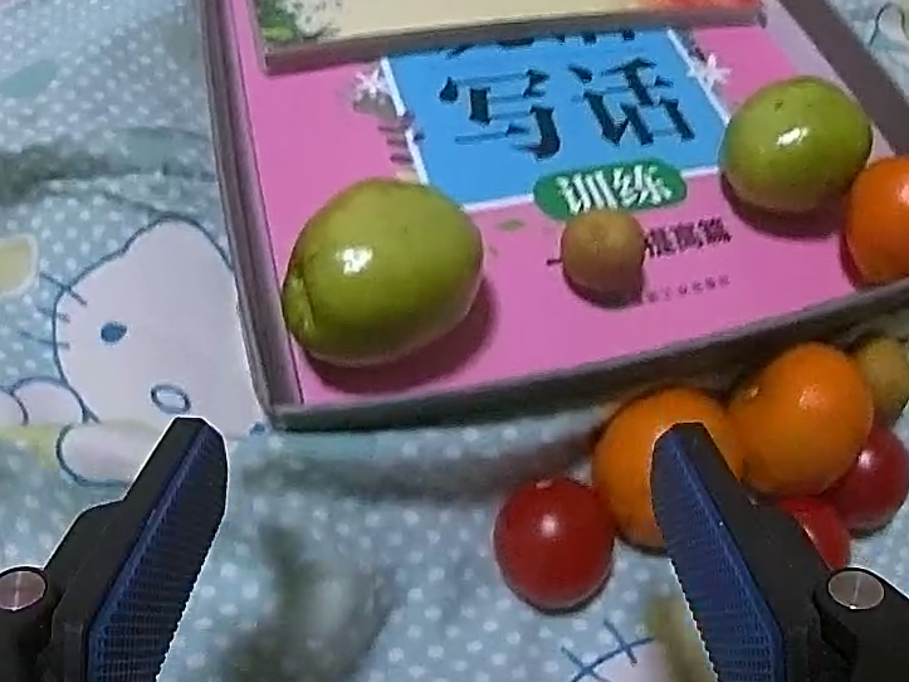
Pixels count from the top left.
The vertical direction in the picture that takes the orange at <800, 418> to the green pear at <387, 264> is up.
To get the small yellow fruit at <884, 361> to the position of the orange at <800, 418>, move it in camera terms 3.9 cm to the left, 0.9 cm down and 2.2 cm back.
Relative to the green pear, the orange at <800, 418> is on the right in the image.
